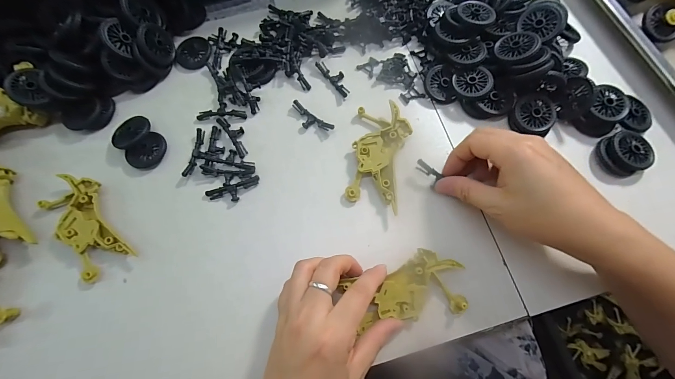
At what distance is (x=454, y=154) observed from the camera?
0.825ft

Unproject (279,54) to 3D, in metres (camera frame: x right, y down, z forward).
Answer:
(-0.059, -0.137, 0.303)

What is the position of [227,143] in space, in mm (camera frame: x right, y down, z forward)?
(-106, -45, 288)

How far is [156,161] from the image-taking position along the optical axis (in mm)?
285

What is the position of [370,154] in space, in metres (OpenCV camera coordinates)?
(0.030, -0.032, 0.273)

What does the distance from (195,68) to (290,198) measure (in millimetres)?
179

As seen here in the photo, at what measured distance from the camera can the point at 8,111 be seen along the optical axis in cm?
28.1

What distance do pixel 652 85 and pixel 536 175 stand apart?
0.213 metres

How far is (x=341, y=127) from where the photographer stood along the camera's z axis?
292 mm

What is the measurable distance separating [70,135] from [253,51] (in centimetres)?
20.2

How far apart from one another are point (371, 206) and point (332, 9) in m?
0.232

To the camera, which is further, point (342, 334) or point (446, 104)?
point (446, 104)

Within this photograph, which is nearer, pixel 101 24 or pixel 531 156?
pixel 531 156

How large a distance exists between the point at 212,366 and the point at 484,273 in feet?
1.085

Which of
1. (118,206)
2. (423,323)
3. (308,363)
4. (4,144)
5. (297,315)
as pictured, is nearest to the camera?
(308,363)

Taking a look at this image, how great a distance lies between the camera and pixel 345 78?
1.010 feet

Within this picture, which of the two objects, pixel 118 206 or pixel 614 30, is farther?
pixel 614 30

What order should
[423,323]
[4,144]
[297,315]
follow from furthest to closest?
[4,144] → [423,323] → [297,315]

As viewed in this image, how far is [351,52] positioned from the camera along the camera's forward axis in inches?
12.51

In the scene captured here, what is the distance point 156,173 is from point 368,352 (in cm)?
24.1

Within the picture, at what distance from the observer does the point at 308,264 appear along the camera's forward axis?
0.220 metres

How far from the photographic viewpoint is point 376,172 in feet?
0.870

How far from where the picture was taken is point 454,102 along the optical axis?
29.6 cm
